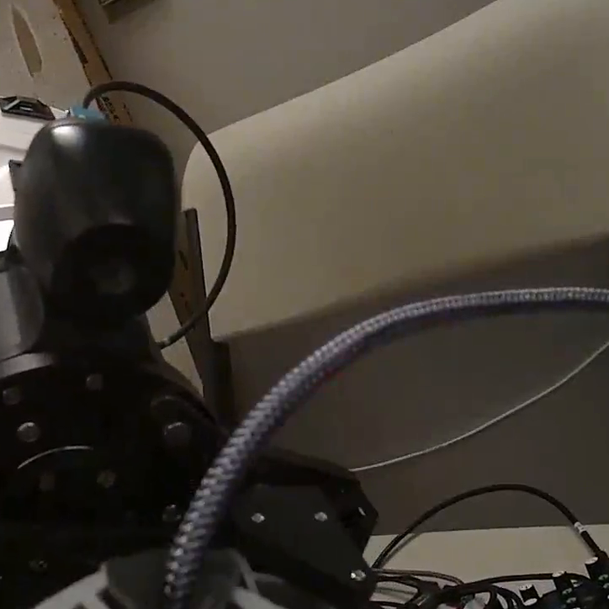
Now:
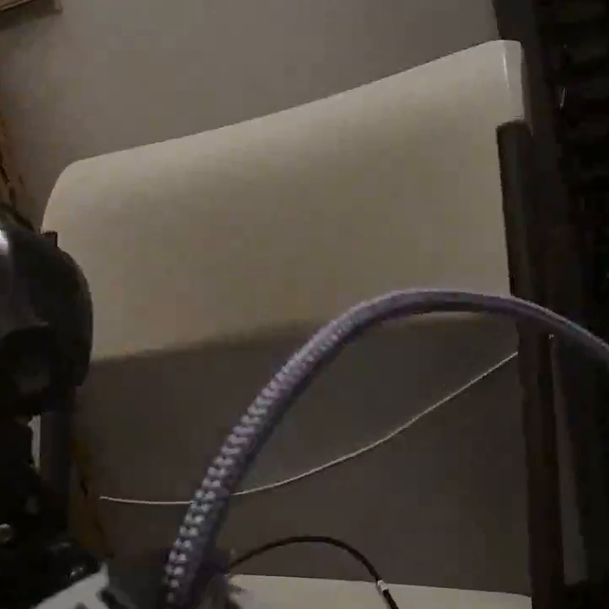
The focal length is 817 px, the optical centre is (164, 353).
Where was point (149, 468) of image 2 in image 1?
[317, 437]
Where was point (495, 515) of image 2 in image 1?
out of view
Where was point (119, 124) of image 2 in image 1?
[242, 94]
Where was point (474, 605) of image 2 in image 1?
out of view
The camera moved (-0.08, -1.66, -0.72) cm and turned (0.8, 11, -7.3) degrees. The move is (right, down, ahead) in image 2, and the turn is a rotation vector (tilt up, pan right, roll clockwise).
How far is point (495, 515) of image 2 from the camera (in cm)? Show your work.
In image 1: out of view, so can't triangulate
Depth: about 107.3 cm
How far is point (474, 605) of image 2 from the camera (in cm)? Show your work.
In image 1: out of view, so can't triangulate
Depth: about 62.7 cm
